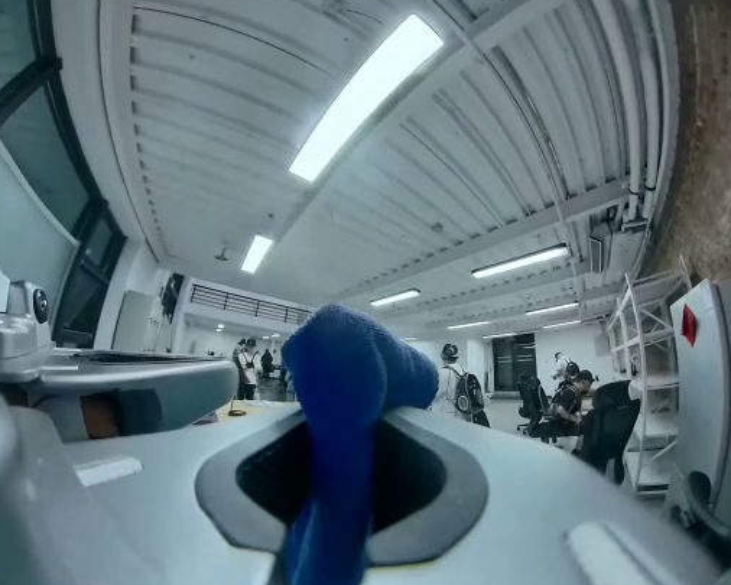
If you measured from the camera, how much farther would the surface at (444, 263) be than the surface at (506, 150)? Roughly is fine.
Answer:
1.5 metres.
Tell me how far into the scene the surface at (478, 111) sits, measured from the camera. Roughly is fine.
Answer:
1.1 metres.
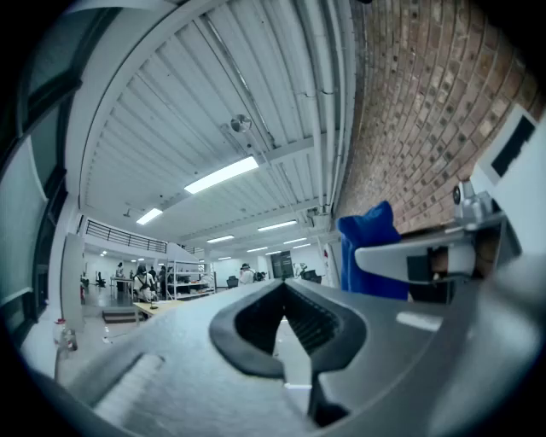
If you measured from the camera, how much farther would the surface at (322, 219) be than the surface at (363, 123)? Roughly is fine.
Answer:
3.0 metres.
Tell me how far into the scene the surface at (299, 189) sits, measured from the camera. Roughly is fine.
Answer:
2.8 metres.
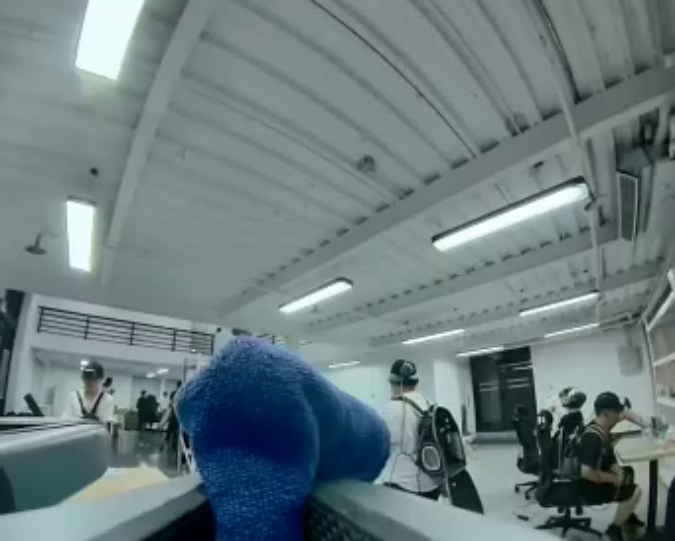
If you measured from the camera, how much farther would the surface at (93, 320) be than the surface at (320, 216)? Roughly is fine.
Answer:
1.1 metres.
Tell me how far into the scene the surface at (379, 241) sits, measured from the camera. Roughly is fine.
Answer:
2.7 metres.
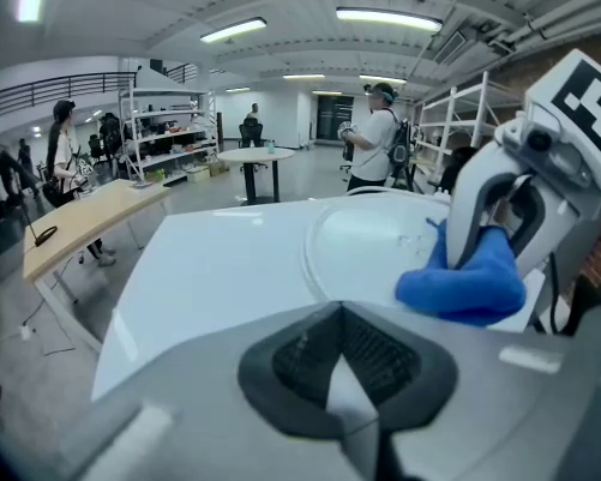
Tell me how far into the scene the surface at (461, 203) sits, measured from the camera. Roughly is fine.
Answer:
0.1 metres.
